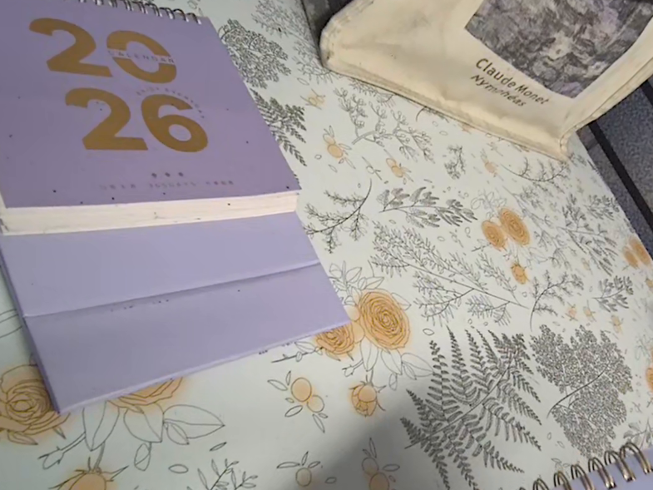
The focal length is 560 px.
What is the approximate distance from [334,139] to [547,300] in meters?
0.227

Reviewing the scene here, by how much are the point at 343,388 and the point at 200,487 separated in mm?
93

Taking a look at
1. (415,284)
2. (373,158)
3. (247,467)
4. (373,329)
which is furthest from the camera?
(373,158)

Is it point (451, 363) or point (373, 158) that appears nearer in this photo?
point (451, 363)

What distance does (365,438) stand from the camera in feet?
0.978

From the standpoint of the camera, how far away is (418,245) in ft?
1.354

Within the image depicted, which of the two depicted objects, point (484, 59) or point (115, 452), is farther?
point (484, 59)

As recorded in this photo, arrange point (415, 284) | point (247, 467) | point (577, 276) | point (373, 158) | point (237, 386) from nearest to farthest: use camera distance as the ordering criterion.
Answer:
point (247, 467) < point (237, 386) < point (415, 284) < point (373, 158) < point (577, 276)

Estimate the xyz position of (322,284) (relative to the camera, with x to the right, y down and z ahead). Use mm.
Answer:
(0, 23, 338)

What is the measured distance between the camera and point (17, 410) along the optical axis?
0.752ft

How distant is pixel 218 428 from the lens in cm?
26.3

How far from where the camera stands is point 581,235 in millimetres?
579

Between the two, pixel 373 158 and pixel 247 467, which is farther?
pixel 373 158

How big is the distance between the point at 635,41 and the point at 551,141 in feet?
0.505

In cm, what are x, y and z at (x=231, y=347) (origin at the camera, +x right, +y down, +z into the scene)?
(-4.4, 4.8, 28.7)

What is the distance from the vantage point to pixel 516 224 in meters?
0.511

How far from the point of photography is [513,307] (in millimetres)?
437

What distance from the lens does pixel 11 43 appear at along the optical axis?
307 millimetres

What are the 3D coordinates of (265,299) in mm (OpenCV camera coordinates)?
(-30, 28, 312)

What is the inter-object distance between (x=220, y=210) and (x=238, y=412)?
10.7 cm

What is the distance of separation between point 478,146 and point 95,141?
0.371m

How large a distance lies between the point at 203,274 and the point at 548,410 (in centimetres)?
26.2

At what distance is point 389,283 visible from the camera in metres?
0.374
